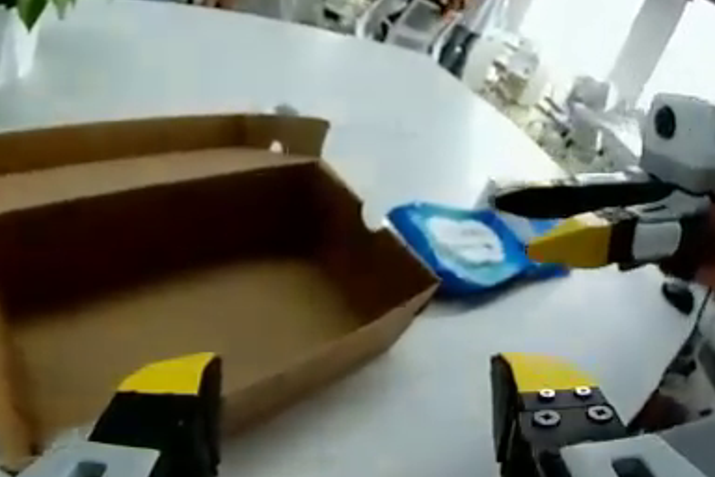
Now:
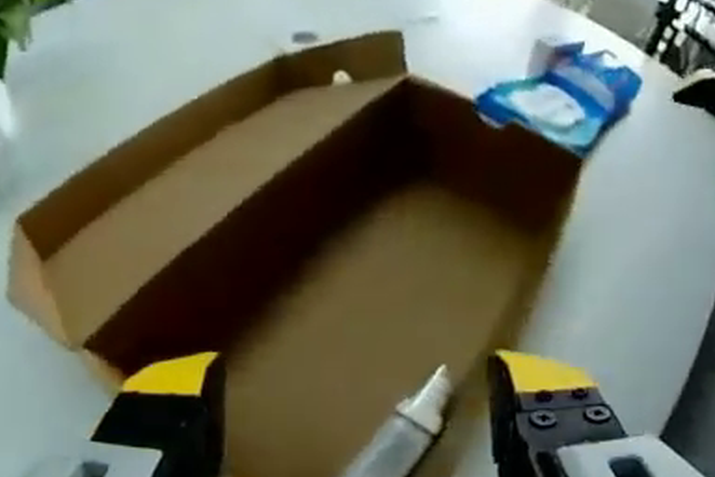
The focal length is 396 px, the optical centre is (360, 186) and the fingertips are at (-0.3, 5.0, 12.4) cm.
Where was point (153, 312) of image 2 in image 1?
[33, 234]
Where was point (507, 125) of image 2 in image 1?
[379, 230]
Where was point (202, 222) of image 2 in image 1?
[103, 188]
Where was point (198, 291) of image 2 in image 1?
[73, 241]
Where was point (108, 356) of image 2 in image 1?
out of view
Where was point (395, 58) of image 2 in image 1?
[316, 142]
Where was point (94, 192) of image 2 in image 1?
[53, 146]
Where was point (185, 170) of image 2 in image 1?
[132, 164]
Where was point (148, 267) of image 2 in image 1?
[46, 197]
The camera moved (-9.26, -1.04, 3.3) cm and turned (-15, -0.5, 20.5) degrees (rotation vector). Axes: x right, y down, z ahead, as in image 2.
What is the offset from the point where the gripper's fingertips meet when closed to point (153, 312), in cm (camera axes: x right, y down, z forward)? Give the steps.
In image 1: (33, 234)
Lens distortion: too large to triangulate
Estimated depth ≈ 17.1 cm
Right of the camera ≈ -10.3 cm
Down from the camera ≈ 6.3 cm
From the fingertips = (right, down, depth) - fingertips = (-10.3, 6.3, 17.1) - (-0.3, 5.0, 12.4) = (-10.0, 1.3, 4.7) cm
Would closing now pinch that exact spot? no
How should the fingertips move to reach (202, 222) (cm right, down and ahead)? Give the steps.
In image 1: (103, 188)
Lens distortion: too large to triangulate
Estimated depth ≈ 19.5 cm
Right of the camera ≈ -8.3 cm
Down from the camera ≈ 1.9 cm
From the fingertips = (right, down, depth) - fingertips = (-8.3, 1.9, 19.5) - (-0.3, 5.0, 12.4) = (-8.0, -3.1, 7.1) cm
Would closing now pinch that exact spot? no
